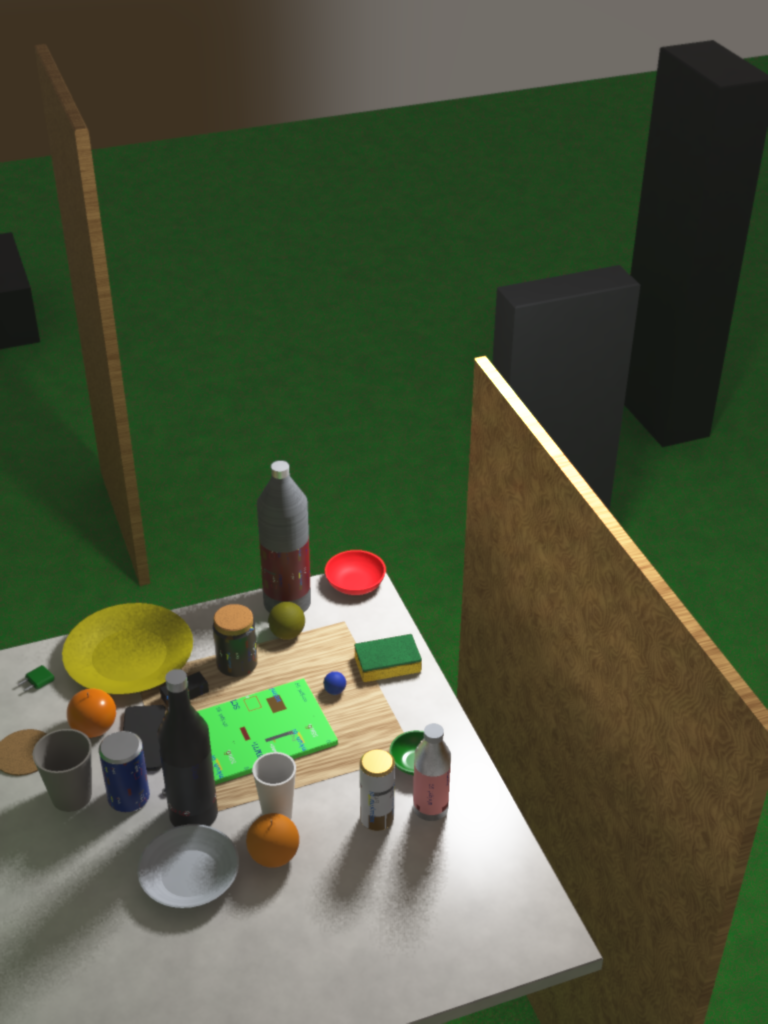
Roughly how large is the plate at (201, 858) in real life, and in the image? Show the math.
True size ≈ 14.8 cm
Endpoints: (143, 888), (233, 843)
Size in the image = √((233 - 143)² + (888 - 843)²) = 101 px
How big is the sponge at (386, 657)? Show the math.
True size ≈ 10.9 cm
Endpoints: (357, 663), (418, 652)
Size in the image = √((418 - 357)² + (663 - 652)²) = 62 px
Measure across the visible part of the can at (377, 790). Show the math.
True size ≈ 5.1 cm
Endpoints: (360, 790), (394, 790)
Size in the image = 394 - 360 = 34 px
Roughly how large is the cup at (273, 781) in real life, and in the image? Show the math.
True size ≈ 9.2 cm
Endpoints: (271, 812), (275, 752)
Size in the image = √((275 - 271)² + (812 - 752)²) = 60 px
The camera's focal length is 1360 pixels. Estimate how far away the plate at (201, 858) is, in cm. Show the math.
Distance = focal length × true size / size in the image = 1360 × 14.8 / 101 = 199.3 cm
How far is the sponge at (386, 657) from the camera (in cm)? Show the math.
Distance = focal length × true size / size in the image = 1360 × 10.9 / 62 = 239.1 cm
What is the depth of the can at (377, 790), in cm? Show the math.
Distance = focal length × true size / size in the image = 1360 × 5.1 / 34 = 204.0 cm
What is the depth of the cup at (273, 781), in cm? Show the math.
Distance = focal length × true size / size in the image = 1360 × 9.2 / 60 = 208.5 cm
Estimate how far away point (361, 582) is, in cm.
255.2
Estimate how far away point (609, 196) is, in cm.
598.6
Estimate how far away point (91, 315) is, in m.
3.616
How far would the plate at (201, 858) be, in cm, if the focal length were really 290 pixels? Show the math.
Distance = focal length × true size / size in the image = 290 × 14.8 / 101 = 42.5 cm
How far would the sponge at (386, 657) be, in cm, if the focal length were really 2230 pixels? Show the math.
Distance = focal length × true size / size in the image = 2230 × 10.9 / 62 = 392.0 cm
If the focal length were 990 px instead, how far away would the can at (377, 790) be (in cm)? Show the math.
Distance = focal length × true size / size in the image = 990 × 5.1 / 34 = 148.5 cm
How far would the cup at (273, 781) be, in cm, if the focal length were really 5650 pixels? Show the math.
Distance = focal length × true size / size in the image = 5650 × 9.2 / 60 = 866.3 cm
